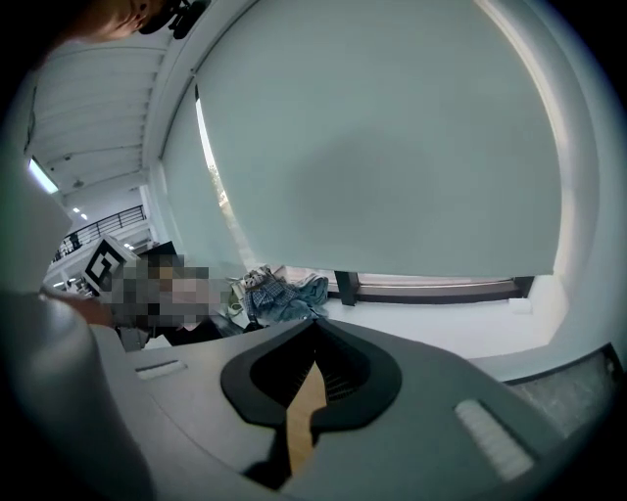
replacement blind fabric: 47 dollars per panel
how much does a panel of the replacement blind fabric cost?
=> it costs 47 dollars per panel.
Tell which is farther away: the big pale roller blind seen at column 392, row 147 or the surface at column 268, row 155.
=> That would be the surface at column 268, row 155.
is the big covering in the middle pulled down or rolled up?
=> pulled most of the way down
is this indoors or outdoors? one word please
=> indoors
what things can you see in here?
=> there are pale window blinds, a pile of bluish fabric, a black and white square marker, a ceiling light, a railing and part of the gripper.
